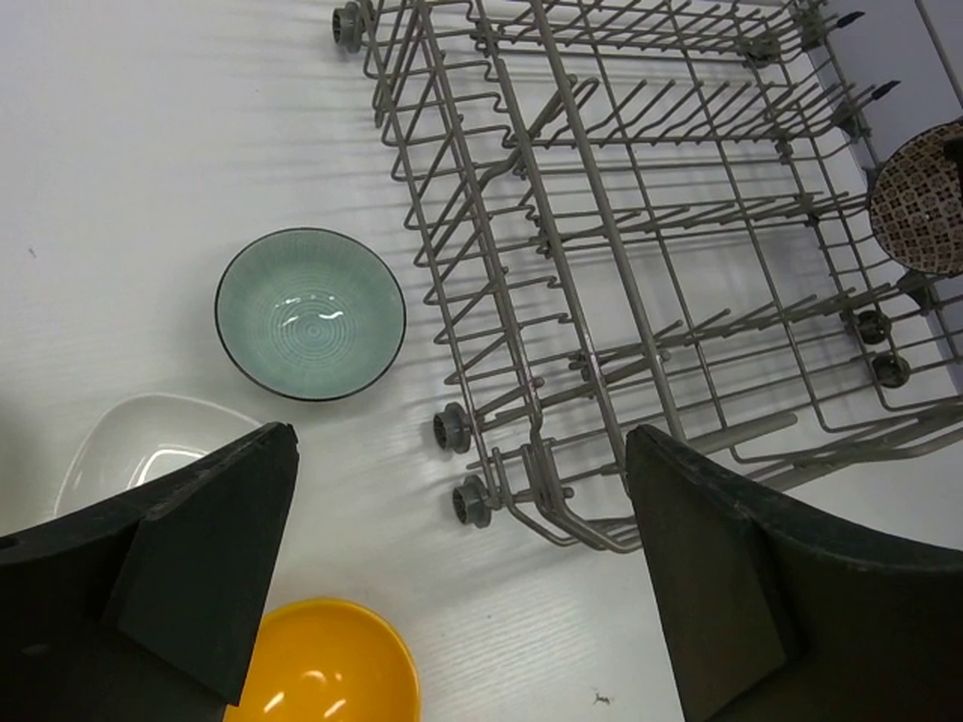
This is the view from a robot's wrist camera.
If you stood in front of the camera looking at it, would the teal bowl near [309, 307] be on your right?
a) no
b) yes
b
If you cut the photo in half but wanted to keep the part of the orange-yellow bowl near [328, 662], which half would you keep, left or right?
a) right
b) left
b
